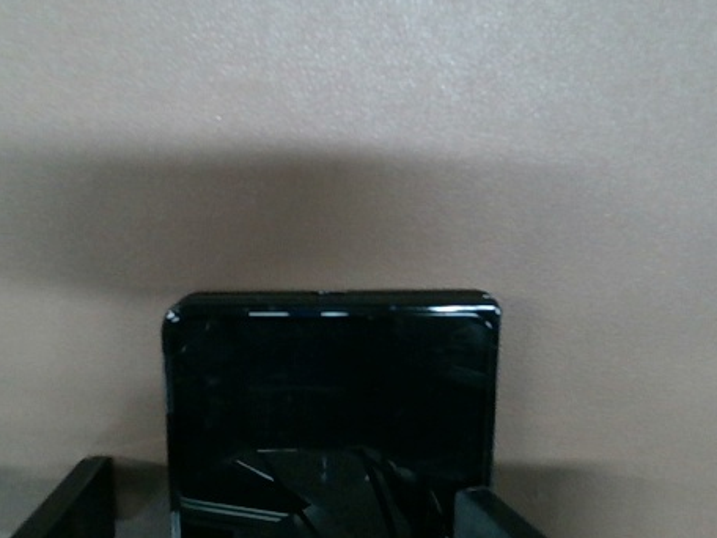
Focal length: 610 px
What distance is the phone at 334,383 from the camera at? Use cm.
12.8 centimeters
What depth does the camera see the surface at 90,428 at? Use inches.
5.4 inches
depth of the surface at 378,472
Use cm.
13.2 centimeters
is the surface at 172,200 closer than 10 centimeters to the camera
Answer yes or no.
no
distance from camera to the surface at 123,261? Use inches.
5.1 inches
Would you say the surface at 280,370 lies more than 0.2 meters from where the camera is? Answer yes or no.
no
